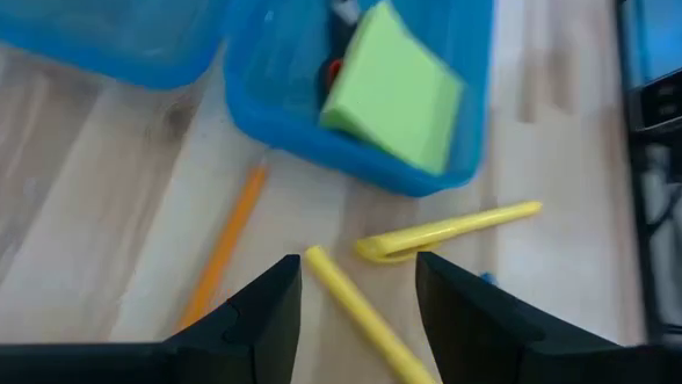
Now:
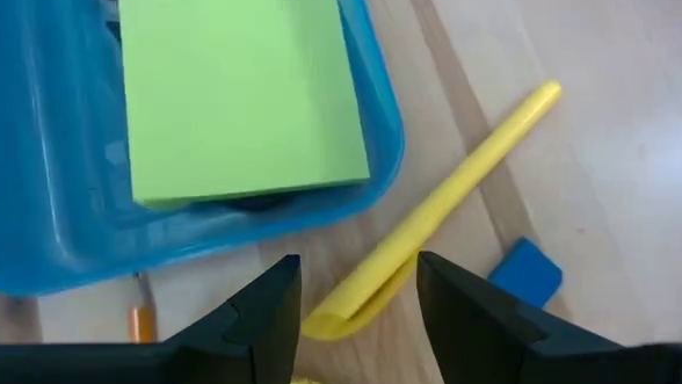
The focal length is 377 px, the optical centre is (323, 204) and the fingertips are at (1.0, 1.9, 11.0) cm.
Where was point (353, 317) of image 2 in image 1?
[388, 255]
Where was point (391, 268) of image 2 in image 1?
[419, 242]
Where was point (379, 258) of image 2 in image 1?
[414, 232]
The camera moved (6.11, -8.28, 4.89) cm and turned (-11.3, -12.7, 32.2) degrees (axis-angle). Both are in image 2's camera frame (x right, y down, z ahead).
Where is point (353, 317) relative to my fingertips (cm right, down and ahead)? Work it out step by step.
Same point in image 1: (388, 255)
Lens distortion: small
Without the rotation = (388, 255) rotated by (11.3, 12.7, -32.2) degrees = (473, 115)
Shift in y = 115 - 317 = -202 px
Pixels from centre = 115 - 204 = -89 px
Depth = (focal length · move down - pixels from centre · move ahead) / shift = (377 · (-8.28) - (-89) · 4.89) / (-202) = (-3121.56 - (-435.21)) / (-202) = -2686.35 / (-202) = 13.3 cm
Right of the camera = (x - centre x) · depth / focal length = (353 - 323) · 13.3 / 377 = 1.1 cm
Down from the camera = (y - centre y) · depth / focal length = (317 - 204) · 13.3 / 377 = 4.0 cm
From the fingertips = (right, down, depth) - fingertips = (1.1, 4.0, 13.3) - (1.0, 1.9, 11.0) = (0.1, 2.1, 2.3) cm
Between the fingers? no
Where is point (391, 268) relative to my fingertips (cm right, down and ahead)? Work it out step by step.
Same point in image 1: (419, 242)
Lens distortion: small
Without the rotation = (419, 242) rotated by (11.3, 12.7, -32.2) degrees = (497, 83)
Shift in y = 83 - 268 = -185 px
Pixels from centre = 83 - 204 = -121 px
Depth = (focal length · move down - pixels from centre · move ahead) / shift = (377 · (-8.28) - (-121) · 4.89) / (-185) = (-3121.56 - (-591.69)) / (-185) = -2529.87 / (-185) = 13.7 cm
Right of the camera = (x - centre x) · depth / focal length = (391 - 323) · 13.7 / 377 = 2.5 cm
Down from the camera = (y - centre y) · depth / focal length = (268 - 204) · 13.7 / 377 = 2.3 cm
From the fingertips = (right, down, depth) - fingertips = (2.5, 2.3, 13.7) - (1.0, 1.9, 11.0) = (1.5, 0.4, 2.7) cm
Between the fingers? no
